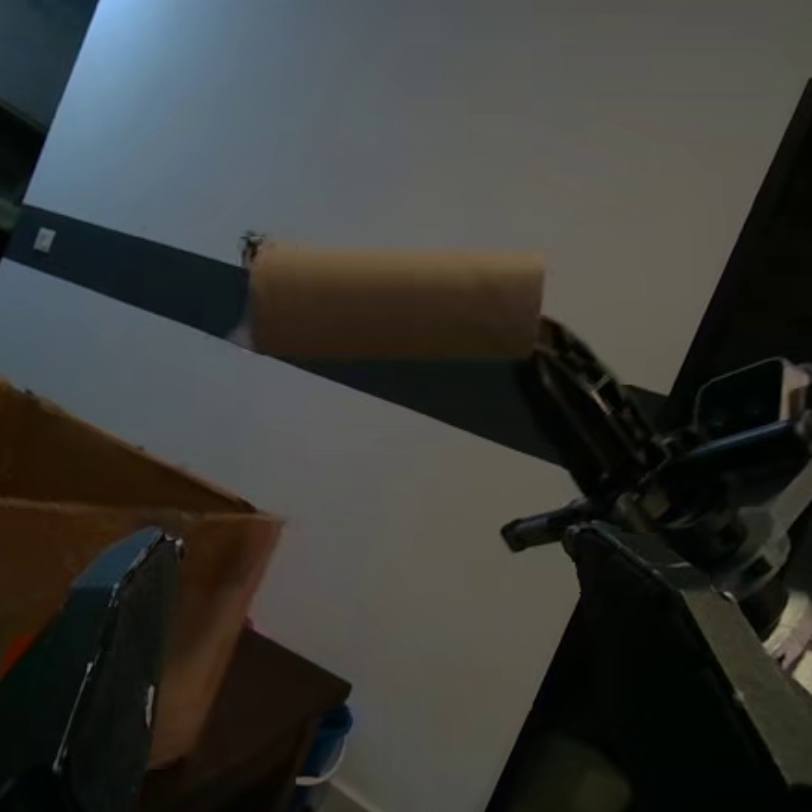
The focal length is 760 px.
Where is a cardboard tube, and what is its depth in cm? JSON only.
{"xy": [326, 324], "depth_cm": 25.9}
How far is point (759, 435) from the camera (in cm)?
24.5
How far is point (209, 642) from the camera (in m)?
0.44
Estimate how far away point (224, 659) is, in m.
0.47
